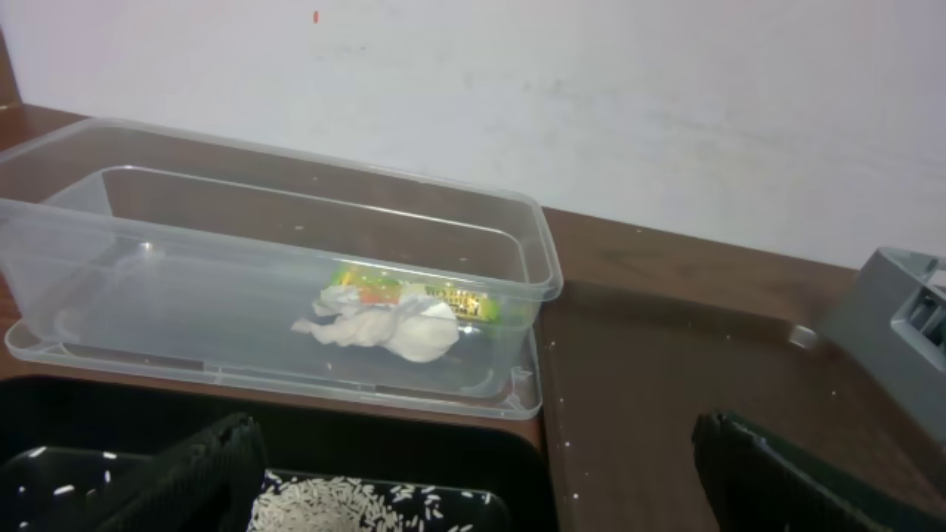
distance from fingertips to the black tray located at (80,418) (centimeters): 24
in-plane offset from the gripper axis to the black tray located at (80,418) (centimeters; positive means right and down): (-19, 10)
